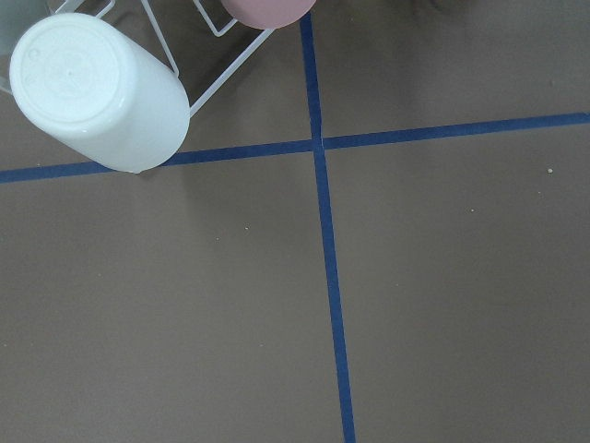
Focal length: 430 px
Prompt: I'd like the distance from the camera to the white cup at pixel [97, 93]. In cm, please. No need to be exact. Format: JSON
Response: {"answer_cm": 19}

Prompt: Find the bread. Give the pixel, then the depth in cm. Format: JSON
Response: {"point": null, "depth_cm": null}

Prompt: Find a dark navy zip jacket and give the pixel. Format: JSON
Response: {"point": null}

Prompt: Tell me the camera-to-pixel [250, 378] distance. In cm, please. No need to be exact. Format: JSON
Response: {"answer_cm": 36}

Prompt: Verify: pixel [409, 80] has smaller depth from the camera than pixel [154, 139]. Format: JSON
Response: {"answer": false}

